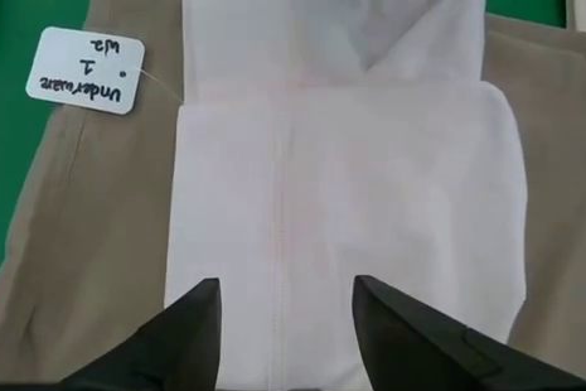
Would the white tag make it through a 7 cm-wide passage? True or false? true
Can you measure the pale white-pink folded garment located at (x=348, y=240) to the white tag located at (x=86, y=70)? It's about 14.0 cm.
